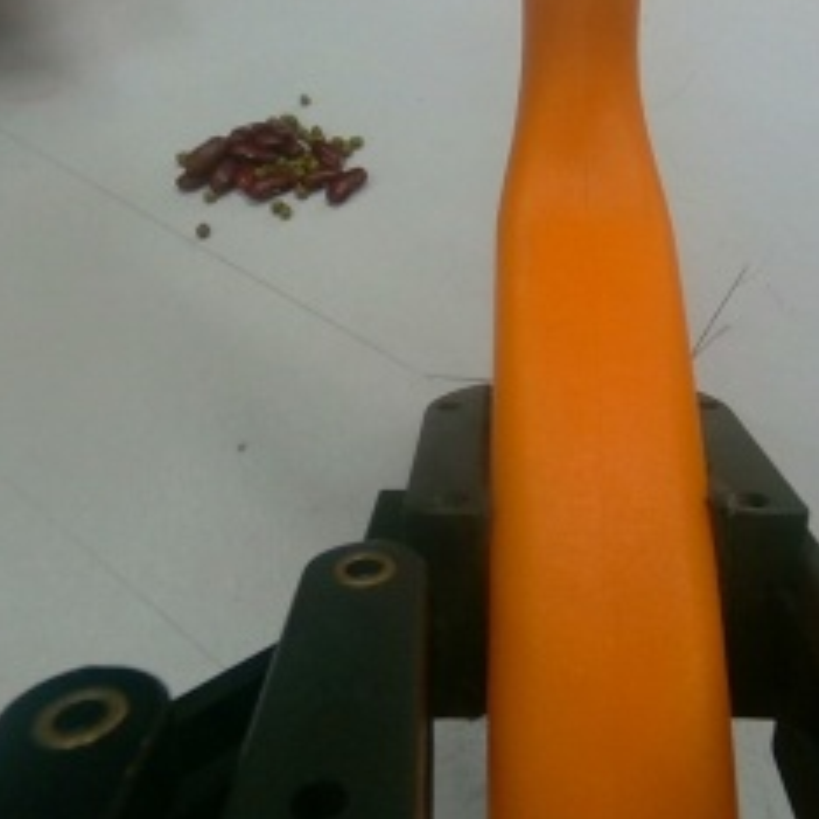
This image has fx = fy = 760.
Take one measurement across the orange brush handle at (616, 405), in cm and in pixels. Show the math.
Physical size: about 2.2 cm
Opposite edges: (495, 405), (694, 405)
Apparent size = 694 - 495 = 199 px
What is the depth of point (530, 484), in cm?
8.1
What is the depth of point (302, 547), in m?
0.193
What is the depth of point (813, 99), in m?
0.289
